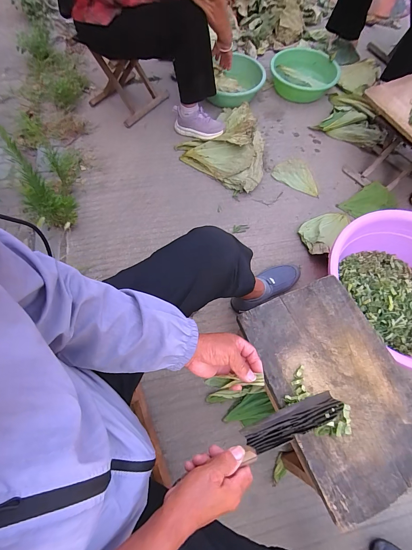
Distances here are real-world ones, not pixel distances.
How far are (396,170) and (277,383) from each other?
3.744ft

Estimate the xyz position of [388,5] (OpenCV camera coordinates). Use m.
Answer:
(1.111, -1.634, 1.708)

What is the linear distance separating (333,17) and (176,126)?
1.083 metres

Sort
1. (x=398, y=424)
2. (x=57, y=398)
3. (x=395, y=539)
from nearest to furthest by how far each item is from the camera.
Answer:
(x=57, y=398) → (x=398, y=424) → (x=395, y=539)

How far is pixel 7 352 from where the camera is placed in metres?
0.242

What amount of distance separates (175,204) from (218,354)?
32.62 inches

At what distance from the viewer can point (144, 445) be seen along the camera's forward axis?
437mm

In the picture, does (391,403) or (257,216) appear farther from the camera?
(257,216)

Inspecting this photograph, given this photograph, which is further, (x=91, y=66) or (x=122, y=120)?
(x=91, y=66)

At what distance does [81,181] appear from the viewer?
3.892ft

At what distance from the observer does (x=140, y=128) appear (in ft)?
4.400

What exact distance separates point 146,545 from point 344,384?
0.474 meters

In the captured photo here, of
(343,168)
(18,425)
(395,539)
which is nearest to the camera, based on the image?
(18,425)

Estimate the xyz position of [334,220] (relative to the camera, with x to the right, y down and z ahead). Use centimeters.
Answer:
(51.8, -21.8, 113.3)

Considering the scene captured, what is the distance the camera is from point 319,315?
2.238 ft

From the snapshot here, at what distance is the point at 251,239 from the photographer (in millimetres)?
1103

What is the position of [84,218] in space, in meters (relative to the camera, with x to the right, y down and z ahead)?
(-0.489, -0.225, 1.129)

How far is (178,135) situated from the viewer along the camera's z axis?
1340 mm

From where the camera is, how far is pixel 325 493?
529 millimetres

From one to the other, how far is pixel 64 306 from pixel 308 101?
161.1 cm

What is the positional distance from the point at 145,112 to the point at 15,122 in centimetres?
63.0

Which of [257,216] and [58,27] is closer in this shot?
[257,216]

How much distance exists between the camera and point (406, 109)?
1015 millimetres
